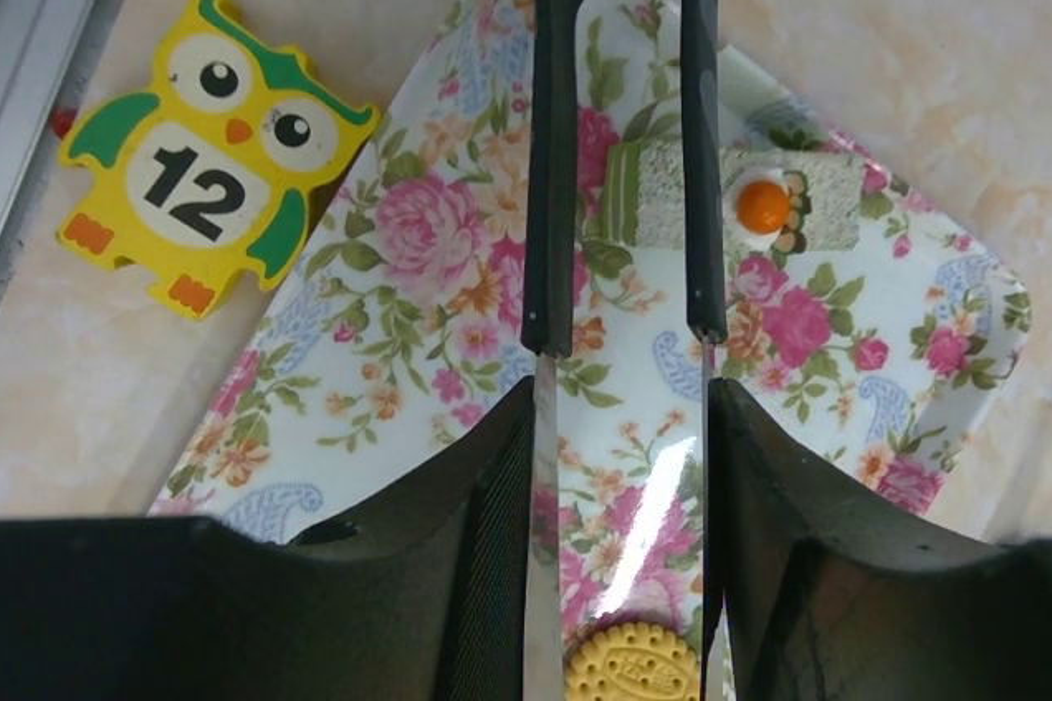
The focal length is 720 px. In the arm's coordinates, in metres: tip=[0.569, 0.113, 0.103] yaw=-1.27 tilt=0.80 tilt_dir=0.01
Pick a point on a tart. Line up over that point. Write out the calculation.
Tart: pixel (629, 665)
Going straight down, the gripper lands at: (563, 345)
Offset right in the image ≈ 0.020 m
Offset up in the image ≈ -0.105 m
Image right, in the arm's axes = (cos(yaw), sin(yaw)) = (cos(-1.27), sin(-1.27)) = (0.296, -0.955)
Image up, in the arm's axes = (-sin(yaw), cos(yaw)) = (0.955, 0.296)
Move = offset right · image right + offset up · image up = 0.020 · (0.296, -0.955) + (-0.105) · (0.955, 0.296) = (-0.094, -0.050) m
New position = tip + move = (0.569, 0.113) + (-0.094, -0.050) = (0.475, 0.063) m
Distance to move = √((-0.094)² + (-0.050)²) = 0.106 m
Lined up before the move (within 0.02 m)? 0.106 ≥ 0.02, so no
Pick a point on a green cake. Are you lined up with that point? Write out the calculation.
Green cake: pixel (743, 205)
Going straight down, the gripper lands at: (563, 345)
Offset right in the image ≈ 0.036 m
Offset up in the image ≈ 0.040 m
Image right, in the arm's axes = (cos(yaw), sin(yaw)) = (cos(-1.27), sin(-1.27)) = (0.296, -0.955)
Image up, in the arm's axes = (-sin(yaw), cos(yaw)) = (0.955, 0.296)
Move = offset right · image right + offset up · image up = 0.036 · (0.296, -0.955) + 0.040 · (0.955, 0.296) = (0.049, -0.023) m
New position = tip + move = (0.569, 0.113) + (0.049, -0.023) = (0.618, 0.090) m
Distance to move = √(0.049² + (-0.023)²) = 0.054 m
Lined up (within 0.02 m)? 0.054 ≥ 0.02, so no
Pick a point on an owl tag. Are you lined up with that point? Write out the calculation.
Owl tag: pixel (205, 149)
Going straight down, the gripper lands at: (563, 345)
Offset right in the image ≈ -0.089 m
Offset up in the image ≈ 0.054 m
Image right, in the arm's axes = (cos(yaw), sin(yaw)) = (cos(-1.27), sin(-1.27)) = (0.296, -0.955)
Image up, in the arm's axes = (-sin(yaw), cos(yaw)) = (0.955, 0.296)
Move = offset right · image right + offset up · image up = -0.089 · (0.296, -0.955) + 0.054 · (0.955, 0.296) = (0.025, 0.101) m
New position = tip + move = (0.569, 0.113) + (0.025, 0.101) = (0.594, 0.214) m
Distance to move = √(0.025² + 0.101²) = 0.104 m
Lined up (within 0.02 m)? 0.104 ≥ 0.02, so no
